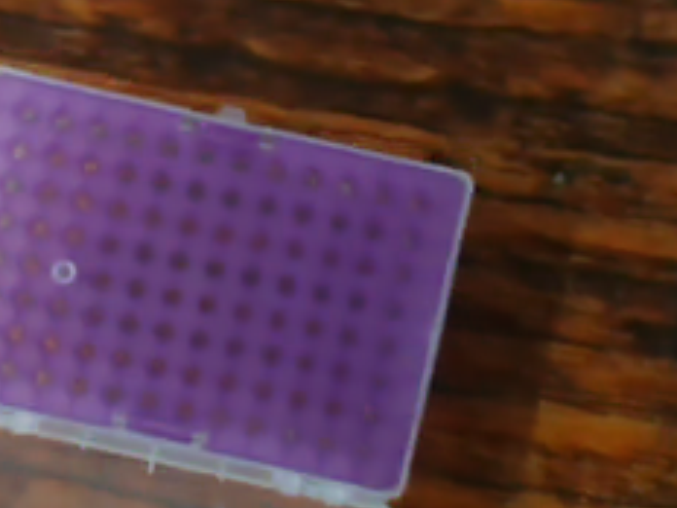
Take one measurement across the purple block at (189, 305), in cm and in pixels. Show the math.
Actual span ≈ 7.8 cm
Opposite edges: (160, 436), (230, 123)
Span in the image = √((230 − 160)² + (436 − 123)²) = 321 px
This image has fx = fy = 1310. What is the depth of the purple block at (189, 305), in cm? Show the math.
Distance = focal length × actual span ÷ span in the image = 1310 × 7.8 ÷ 321 = 31.8 cm
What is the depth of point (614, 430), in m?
0.365
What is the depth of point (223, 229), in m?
0.319
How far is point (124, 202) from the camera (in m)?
0.320
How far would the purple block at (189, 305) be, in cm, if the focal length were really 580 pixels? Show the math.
Distance = focal length × actual span ÷ span in the image = 580 × 7.8 ÷ 321 = 14.1 cm
